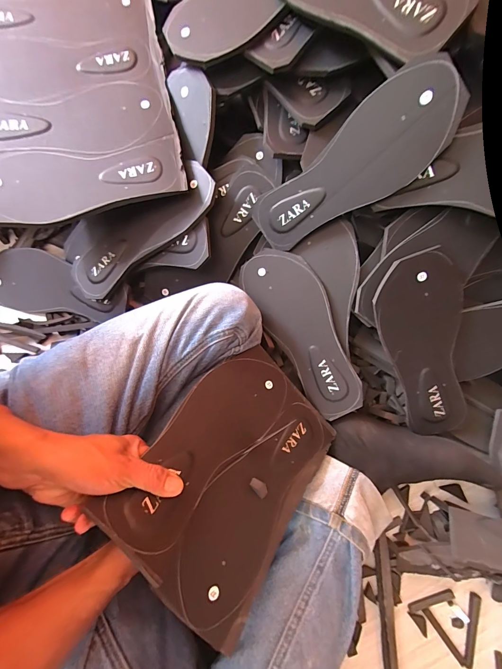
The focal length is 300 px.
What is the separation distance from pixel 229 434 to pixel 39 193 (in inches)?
15.11

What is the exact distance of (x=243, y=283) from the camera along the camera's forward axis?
17.94 inches

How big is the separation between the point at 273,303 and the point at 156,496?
0.283 metres

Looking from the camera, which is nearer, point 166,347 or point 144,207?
point 166,347

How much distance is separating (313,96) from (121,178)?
269mm

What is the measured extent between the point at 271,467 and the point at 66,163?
468 millimetres

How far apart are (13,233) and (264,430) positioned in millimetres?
554

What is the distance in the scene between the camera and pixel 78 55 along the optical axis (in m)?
0.417

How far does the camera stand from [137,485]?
26.6cm

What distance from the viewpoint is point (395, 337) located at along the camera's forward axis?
0.398 meters

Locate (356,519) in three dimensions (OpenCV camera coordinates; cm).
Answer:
(12.8, 22.3, 36.8)

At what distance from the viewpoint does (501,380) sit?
45.9cm

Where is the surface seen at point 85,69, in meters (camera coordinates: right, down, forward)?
(-0.228, -0.365, 0.419)

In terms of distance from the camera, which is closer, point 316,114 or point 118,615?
point 118,615

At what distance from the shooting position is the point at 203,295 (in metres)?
0.378

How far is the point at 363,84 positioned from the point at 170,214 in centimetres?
28.9

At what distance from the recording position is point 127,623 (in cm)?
31.3

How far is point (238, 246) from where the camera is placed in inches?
17.99

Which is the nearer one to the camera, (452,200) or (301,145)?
(452,200)

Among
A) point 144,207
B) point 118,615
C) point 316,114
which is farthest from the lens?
point 144,207

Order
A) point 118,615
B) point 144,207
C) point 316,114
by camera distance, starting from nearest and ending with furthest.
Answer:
point 118,615, point 316,114, point 144,207

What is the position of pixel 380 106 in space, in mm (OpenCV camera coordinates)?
(139, -245, 328)

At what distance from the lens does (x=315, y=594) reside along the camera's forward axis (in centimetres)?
32.8
